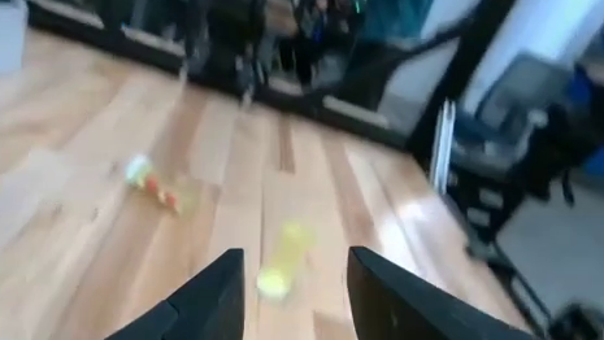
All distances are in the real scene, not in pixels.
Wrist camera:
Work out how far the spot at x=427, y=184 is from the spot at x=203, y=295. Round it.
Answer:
approx. 25 inches
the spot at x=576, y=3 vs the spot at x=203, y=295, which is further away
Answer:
the spot at x=576, y=3
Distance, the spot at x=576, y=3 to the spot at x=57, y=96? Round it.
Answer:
approx. 164 inches
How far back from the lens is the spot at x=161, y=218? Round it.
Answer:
approx. 13 inches
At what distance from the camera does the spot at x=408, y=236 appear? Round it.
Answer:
approx. 19 inches
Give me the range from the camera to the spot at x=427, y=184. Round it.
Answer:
approx. 26 inches
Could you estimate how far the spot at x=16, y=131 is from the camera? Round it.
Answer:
approx. 14 inches
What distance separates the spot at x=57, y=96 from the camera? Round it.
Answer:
approx. 18 inches
